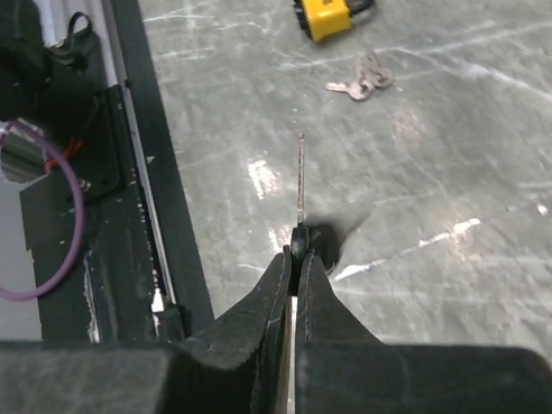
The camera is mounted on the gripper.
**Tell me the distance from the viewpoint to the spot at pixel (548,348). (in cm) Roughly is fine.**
26 cm

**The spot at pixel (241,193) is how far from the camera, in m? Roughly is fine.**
0.38 m

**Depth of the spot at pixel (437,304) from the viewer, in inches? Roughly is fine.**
12 in

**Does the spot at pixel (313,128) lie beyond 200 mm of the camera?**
Yes

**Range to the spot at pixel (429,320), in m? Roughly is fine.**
0.29 m

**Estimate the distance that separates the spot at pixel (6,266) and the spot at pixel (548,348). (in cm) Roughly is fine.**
46 cm

